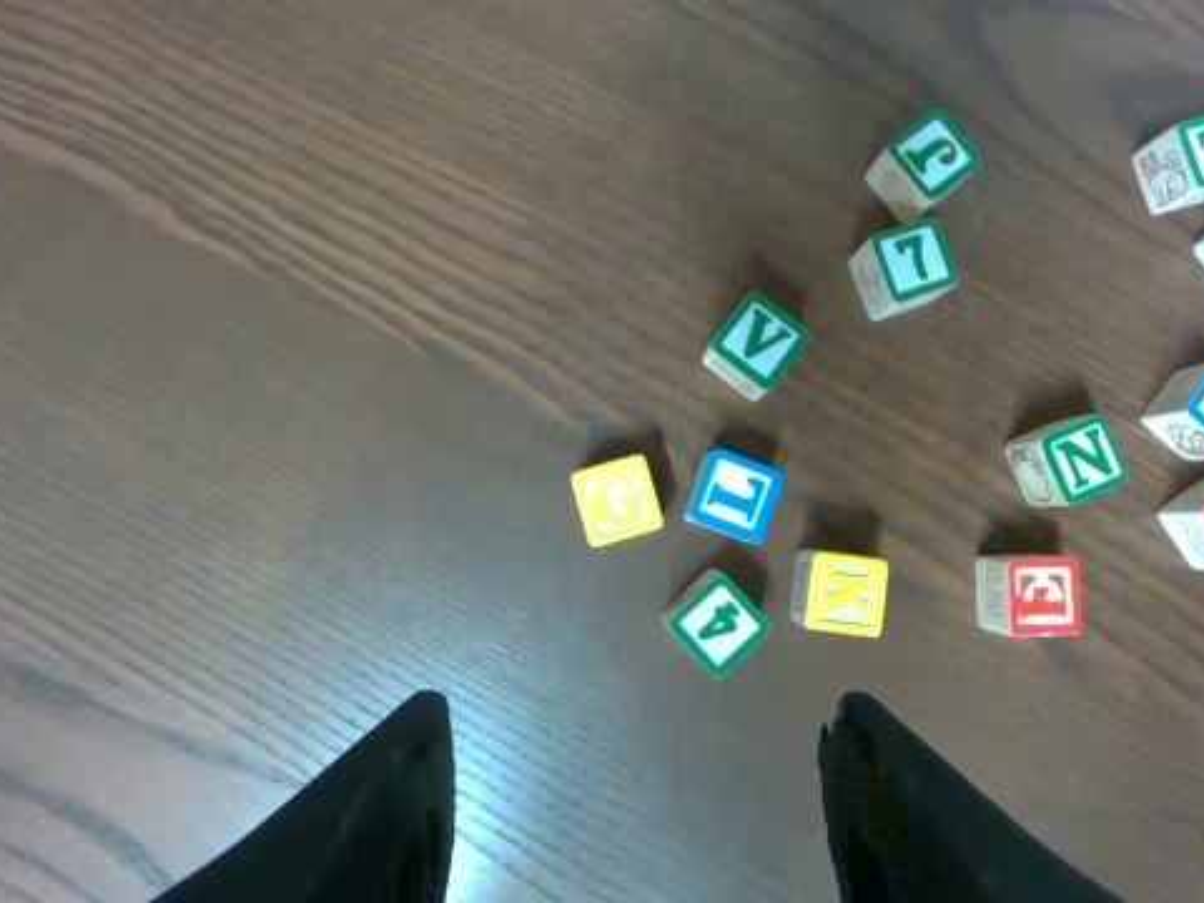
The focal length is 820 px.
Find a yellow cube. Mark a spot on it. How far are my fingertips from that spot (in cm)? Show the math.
Where the fingertips would meet: at (624, 740), depth ≈ 9.5 cm
Yellow cube: at (618, 505), depth ≈ 31.9 cm
Ahead = object depth − fingertip depth = 31.9 − 9.5 = 22.4 cm
Right of the fingertips ≈ -0.5 cm
Down from the fingertips ≈ -1.3 cm
Distance = √(ahead² + right² + down²) = √(22.4² + (-0.5)² + (-1.3)²) = 22.4 cm
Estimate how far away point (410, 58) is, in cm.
36.2
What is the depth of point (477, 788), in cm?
33.7
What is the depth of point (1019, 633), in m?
0.319
